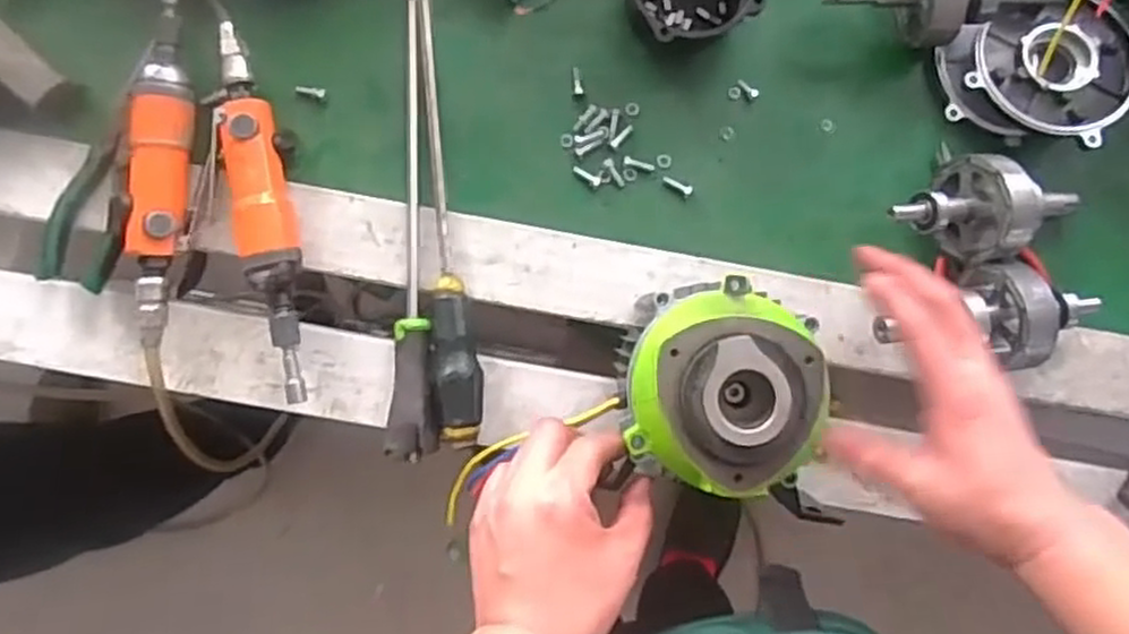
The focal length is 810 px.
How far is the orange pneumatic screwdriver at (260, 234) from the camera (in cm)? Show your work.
Edge pixels: (229, 20), (296, 405)
True span parallel to the image plane ≈ 28.1 cm
Apparent span = sqrt((296 - 229)^2 + (405 - 20)^2) = 391 px
Distance = focal length * true span / apparent span = 810 * 28.1 / 391 = 58.2 cm
